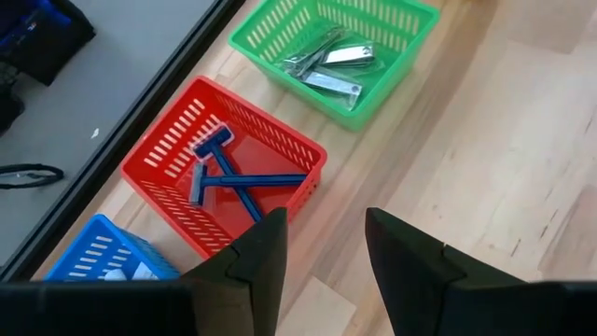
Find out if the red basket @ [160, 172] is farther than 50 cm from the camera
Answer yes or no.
no
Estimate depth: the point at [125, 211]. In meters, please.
The point at [125, 211] sits about 0.313 m away.
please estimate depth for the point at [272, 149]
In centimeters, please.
I'd say 28.8 cm.
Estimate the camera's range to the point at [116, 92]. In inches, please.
Depth: 66.2 in.
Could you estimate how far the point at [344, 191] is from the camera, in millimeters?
260 mm, roughly.
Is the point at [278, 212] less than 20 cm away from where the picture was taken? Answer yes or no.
yes
